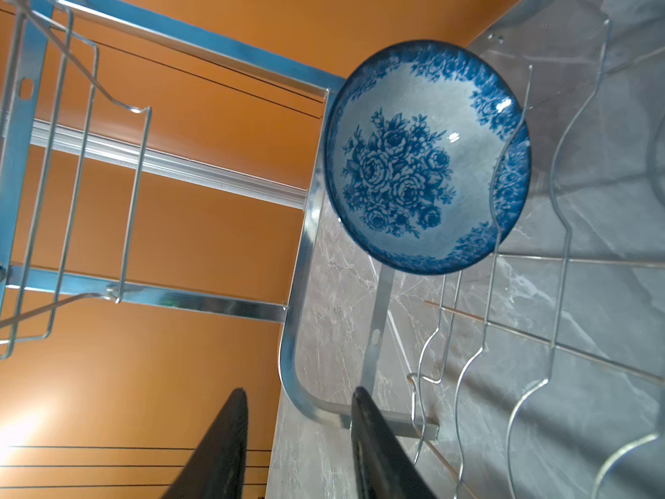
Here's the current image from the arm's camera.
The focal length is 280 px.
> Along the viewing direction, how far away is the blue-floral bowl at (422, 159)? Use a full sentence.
Measured from the camera, the blue-floral bowl at (422, 159) is 0.199 m away.
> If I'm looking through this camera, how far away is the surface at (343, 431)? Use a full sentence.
Judging by eye, the surface at (343, 431) is 0.379 m from the camera.
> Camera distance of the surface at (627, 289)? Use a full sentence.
From the lens, the surface at (627, 289) is about 0.159 m away.
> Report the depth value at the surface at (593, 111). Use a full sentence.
The picture puts the surface at (593, 111) at a depth of 0.185 m.
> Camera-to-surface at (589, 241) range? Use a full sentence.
The picture puts the surface at (589, 241) at a depth of 0.176 m.
